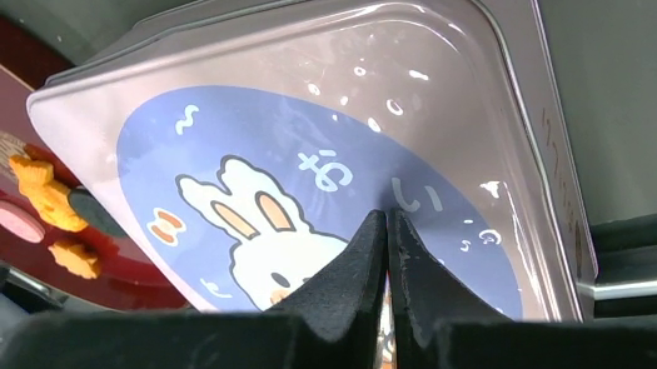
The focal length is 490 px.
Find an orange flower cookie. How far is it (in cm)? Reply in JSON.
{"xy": [70, 254], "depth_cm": 39.0}
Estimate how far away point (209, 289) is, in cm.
22.8
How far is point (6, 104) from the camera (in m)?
0.290
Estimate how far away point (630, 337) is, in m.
0.033
